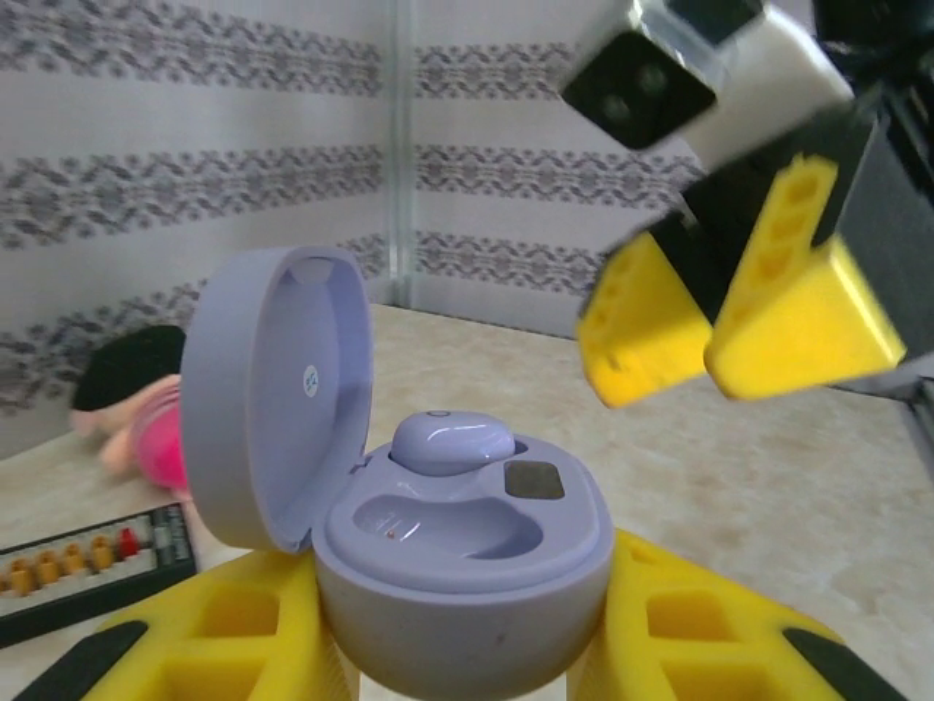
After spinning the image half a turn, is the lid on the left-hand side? No.
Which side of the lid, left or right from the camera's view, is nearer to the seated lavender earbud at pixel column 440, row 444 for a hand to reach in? Right.
